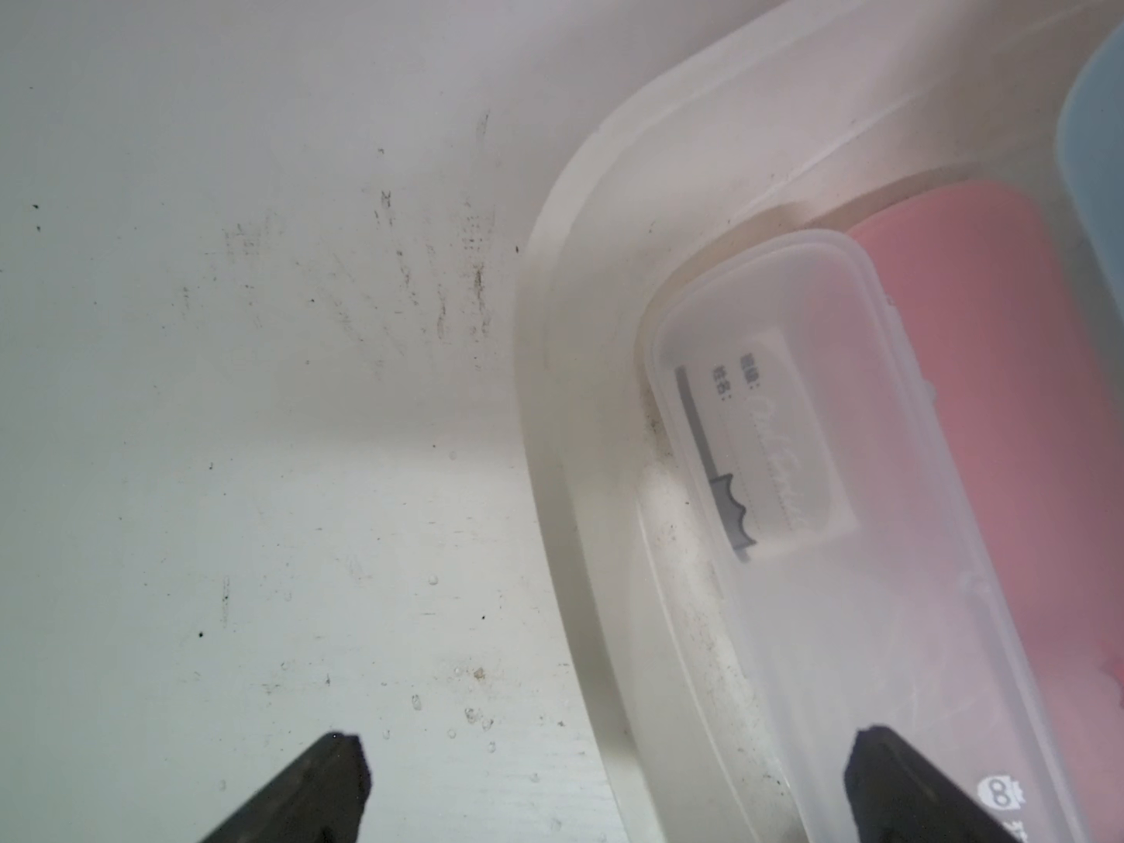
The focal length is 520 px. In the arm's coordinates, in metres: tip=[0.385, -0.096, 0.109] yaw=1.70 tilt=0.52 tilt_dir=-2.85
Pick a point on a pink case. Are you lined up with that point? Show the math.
Pink case: pixel (1008, 392)
Spot straight below the gripper: (635, 615)
Error right in the image ~ 0.120 m
Error up in the image ~ 0.072 m
Image right, in the arm's axes = (cos(yaw), sin(yaw)) = (cos(1.70), sin(1.70)) = (-0.129, 0.992)
Image up, in the arm's axes = (-sin(yaw), cos(yaw)) = (-0.992, -0.129)
Move = error right * image right + error up * image up = 0.120 * (-0.129, 0.992) + 0.072 * (-0.992, -0.129) = (-0.087, 0.110) m
Target = tip + move = (0.385, -0.096) + (-0.087, 0.110) = (0.298, 0.014) m
Distance to move = sqrt((-0.087)**2 + 0.110**2) = 0.140 m
Lined up (within 0.02 m)? 0.140 >= 0.02, so no
